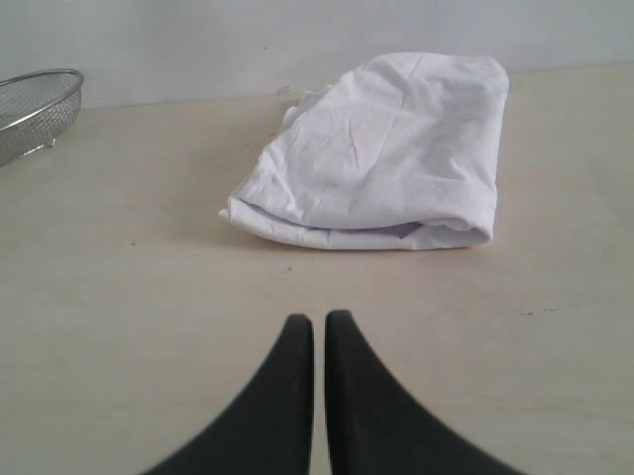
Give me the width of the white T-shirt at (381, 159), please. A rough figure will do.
Best guess: 21cm.

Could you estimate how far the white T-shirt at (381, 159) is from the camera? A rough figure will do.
I'd estimate 43cm.

